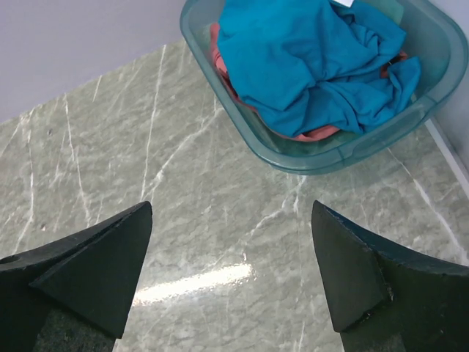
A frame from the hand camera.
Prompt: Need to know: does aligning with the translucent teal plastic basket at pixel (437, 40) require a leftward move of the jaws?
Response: No.

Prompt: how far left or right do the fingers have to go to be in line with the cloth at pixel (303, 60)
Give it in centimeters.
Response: 7.6 right

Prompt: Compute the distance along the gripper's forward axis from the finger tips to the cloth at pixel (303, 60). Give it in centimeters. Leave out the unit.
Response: 22.8

